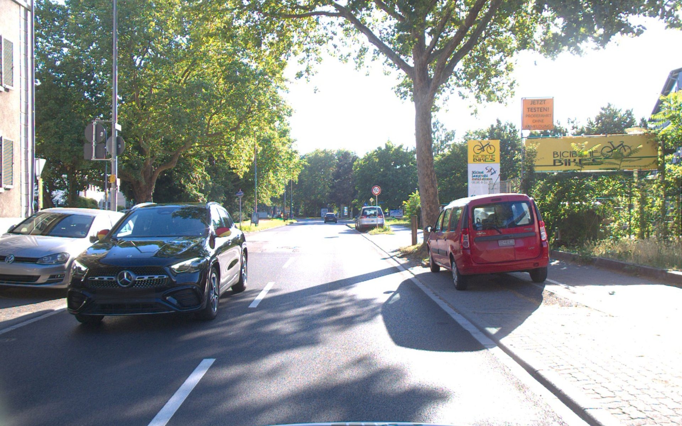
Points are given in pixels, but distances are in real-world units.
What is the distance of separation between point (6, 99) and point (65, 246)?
9.35 meters

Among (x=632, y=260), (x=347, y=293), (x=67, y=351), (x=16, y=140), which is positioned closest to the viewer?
(x=67, y=351)

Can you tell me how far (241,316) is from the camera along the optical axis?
26.3 feet

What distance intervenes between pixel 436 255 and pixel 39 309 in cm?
793

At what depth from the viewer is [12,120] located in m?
17.3

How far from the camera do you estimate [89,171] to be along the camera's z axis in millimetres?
41682

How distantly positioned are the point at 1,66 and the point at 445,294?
48.0ft

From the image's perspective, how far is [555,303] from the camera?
859 cm

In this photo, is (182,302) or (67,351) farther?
(182,302)

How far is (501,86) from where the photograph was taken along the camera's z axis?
22.6 meters

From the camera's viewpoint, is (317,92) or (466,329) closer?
(466,329)

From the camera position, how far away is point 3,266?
958 cm

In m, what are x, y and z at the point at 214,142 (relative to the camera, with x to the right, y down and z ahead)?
(-11.51, -5.63, 50.13)

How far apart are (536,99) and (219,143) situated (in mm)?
32829

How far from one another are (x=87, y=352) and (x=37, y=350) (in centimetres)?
60

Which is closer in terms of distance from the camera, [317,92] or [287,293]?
[287,293]

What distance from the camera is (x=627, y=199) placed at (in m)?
17.4

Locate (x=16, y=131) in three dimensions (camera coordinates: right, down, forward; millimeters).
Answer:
(-10096, -2268, 17541)

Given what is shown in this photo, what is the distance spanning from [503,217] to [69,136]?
31.2 metres

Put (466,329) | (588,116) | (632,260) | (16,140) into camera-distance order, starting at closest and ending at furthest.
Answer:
(466,329)
(632,260)
(16,140)
(588,116)

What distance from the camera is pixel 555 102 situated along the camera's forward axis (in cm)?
1874

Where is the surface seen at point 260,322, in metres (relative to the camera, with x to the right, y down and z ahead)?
(-1.13, 1.41, 7.55)

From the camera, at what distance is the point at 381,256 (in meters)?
17.9
